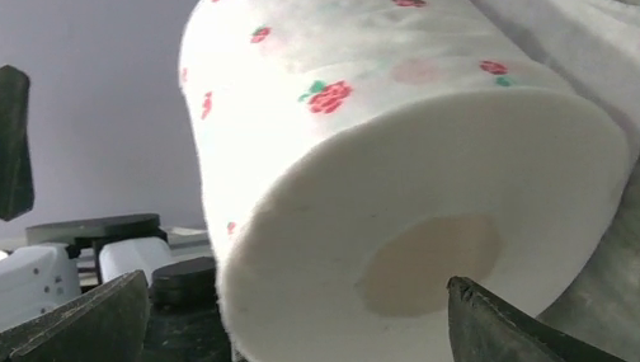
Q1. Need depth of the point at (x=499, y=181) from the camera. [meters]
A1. 0.128 m.

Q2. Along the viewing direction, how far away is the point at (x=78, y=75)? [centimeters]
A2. Estimated at 48.2 cm.

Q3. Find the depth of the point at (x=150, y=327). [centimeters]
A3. It's roughly 24.3 cm from the lens.

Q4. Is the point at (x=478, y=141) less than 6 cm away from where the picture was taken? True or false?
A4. false

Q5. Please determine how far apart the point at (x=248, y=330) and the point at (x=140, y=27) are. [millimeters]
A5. approx 389 mm

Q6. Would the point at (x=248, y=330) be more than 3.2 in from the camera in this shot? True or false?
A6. true

